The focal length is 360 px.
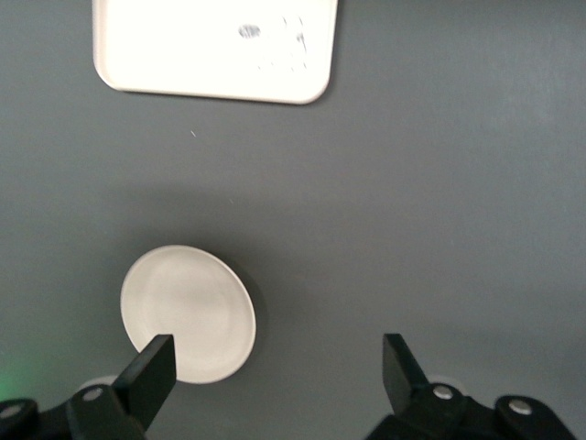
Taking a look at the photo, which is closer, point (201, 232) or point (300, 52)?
point (300, 52)

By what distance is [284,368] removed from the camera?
49.8cm

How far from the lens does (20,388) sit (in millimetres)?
598

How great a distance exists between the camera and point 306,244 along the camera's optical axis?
460 mm

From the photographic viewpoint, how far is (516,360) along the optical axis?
1.428ft

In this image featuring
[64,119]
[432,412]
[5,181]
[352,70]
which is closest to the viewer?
[432,412]

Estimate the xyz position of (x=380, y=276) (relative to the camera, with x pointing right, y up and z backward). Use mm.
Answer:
(108, -70, -449)

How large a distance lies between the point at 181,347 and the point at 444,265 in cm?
38.2

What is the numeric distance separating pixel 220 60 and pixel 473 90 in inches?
11.80

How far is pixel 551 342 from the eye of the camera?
1.390ft

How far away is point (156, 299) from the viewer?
20.04 inches

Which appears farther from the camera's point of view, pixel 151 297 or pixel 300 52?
pixel 151 297

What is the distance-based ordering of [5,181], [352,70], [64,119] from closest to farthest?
[352,70], [64,119], [5,181]

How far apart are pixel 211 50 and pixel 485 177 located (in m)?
0.362

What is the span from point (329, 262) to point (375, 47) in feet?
0.862

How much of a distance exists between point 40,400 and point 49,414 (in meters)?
0.653

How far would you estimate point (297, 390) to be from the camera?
500 millimetres

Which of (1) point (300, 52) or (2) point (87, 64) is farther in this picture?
(2) point (87, 64)

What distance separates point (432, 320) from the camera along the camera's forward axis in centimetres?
44.6

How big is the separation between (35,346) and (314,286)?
48.2 cm

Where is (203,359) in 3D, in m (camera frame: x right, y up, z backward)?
(-0.132, -0.199, -0.508)

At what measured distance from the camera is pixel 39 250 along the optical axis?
21.33 inches

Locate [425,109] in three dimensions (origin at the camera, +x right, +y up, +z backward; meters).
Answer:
(0.149, 0.128, -0.404)
